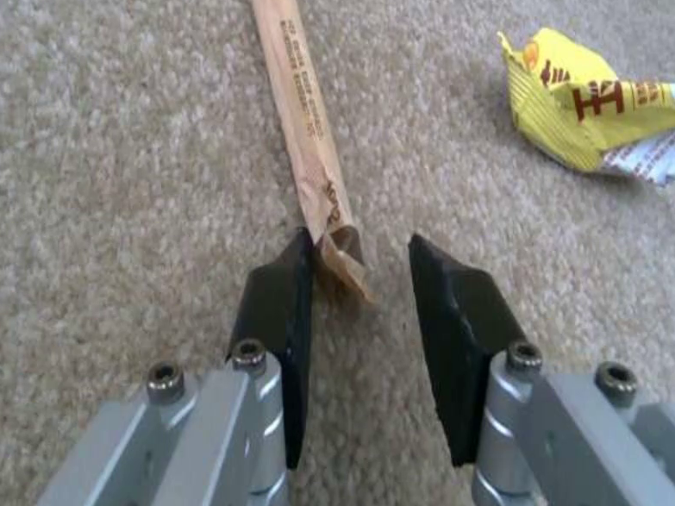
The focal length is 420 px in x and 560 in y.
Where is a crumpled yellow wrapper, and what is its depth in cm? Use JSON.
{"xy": [603, 107], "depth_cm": 17.7}
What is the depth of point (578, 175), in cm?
19.7
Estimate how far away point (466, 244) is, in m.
0.155
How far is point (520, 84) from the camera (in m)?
0.178
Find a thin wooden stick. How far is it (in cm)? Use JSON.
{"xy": [300, 116], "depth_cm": 14.2}
